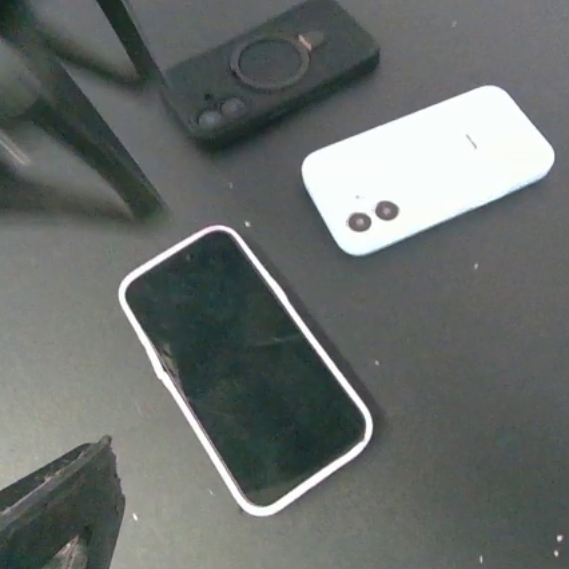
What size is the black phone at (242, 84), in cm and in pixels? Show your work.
Real span ≈ 14.9 cm
Edges: (176, 117), (361, 26)
Span in pixels = √((361 − 176)² + (117 − 26)²) = 206 px
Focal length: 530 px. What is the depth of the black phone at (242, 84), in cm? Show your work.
Distance from the camera = focal length × real span / span in pixels = 530 × 14.9 / 206 = 38.3 cm
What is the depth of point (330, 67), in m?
0.361
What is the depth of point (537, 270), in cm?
30.5
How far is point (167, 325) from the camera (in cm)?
29.2
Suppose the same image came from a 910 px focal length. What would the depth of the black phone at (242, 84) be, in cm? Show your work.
Distance from the camera = focal length × real span / span in pixels = 910 × 14.9 / 206 = 65.8 cm
